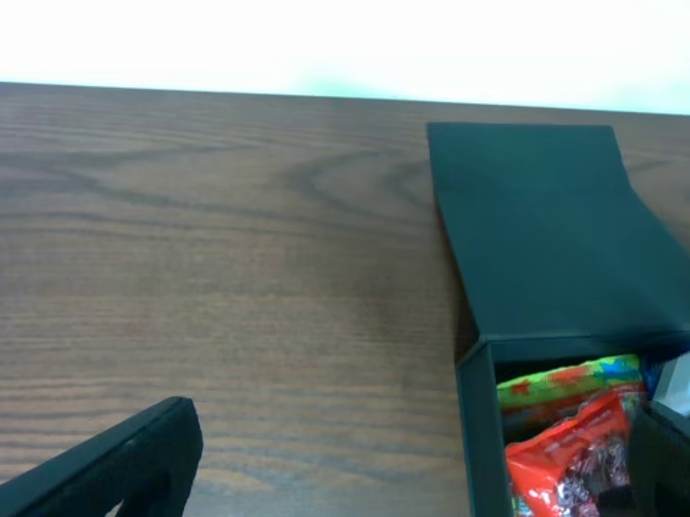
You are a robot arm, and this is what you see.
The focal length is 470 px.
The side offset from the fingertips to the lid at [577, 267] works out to 0.130 metres right.
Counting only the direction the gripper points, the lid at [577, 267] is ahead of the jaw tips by 0.254 metres.
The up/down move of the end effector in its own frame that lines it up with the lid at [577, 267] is 0.095 metres down.
